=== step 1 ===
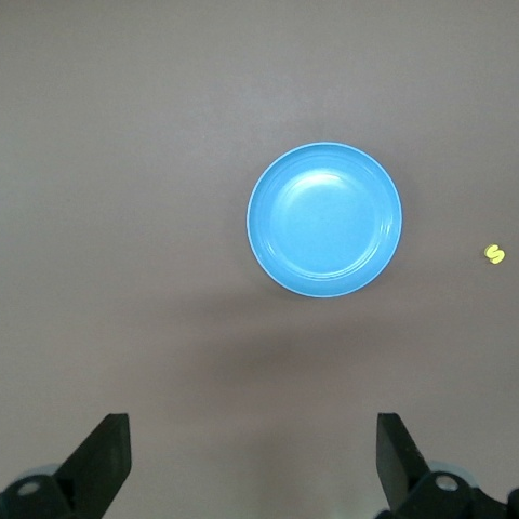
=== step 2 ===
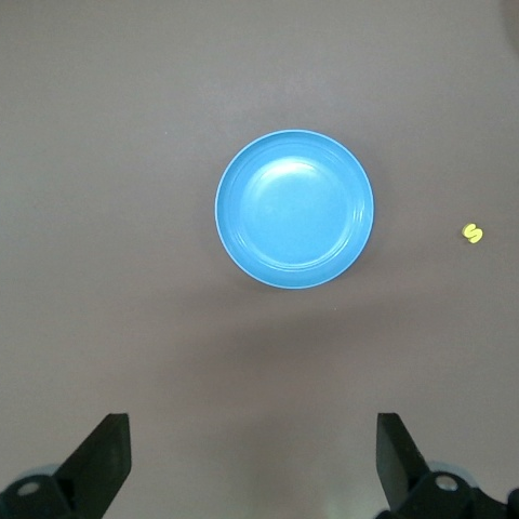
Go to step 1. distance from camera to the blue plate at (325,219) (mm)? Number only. 553
